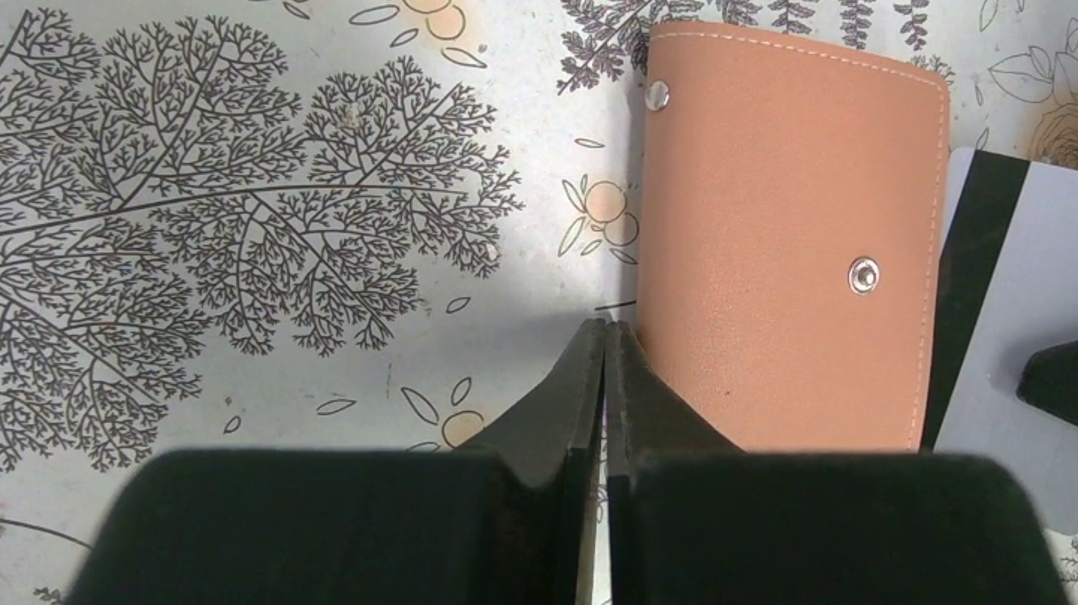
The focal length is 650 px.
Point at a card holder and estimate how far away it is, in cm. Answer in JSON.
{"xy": [796, 141], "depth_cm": 14.2}
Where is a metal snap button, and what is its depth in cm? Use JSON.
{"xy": [866, 272], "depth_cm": 14.9}
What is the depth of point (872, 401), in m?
0.152
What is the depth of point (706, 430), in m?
0.085
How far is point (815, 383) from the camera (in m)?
0.148
